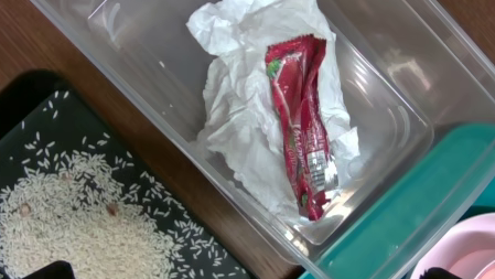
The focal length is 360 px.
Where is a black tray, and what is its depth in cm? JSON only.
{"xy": [39, 100], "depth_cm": 30.6}
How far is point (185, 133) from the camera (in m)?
0.321
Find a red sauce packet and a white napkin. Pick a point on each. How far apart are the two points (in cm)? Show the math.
Red sauce packet: pixel (296, 55), depth: about 27.1 cm
White napkin: pixel (266, 12), depth: about 29.1 cm
Gap across the image: about 4.6 cm
Depth gap = 29.1 - 27.1 = 2.0 cm
Straight-line distance = sqrt(gap across the image^2 + depth gap^2) = sqrt(4.6^2 + 2.0^2) = 5.0 cm
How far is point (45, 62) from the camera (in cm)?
30.9
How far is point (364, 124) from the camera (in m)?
0.337
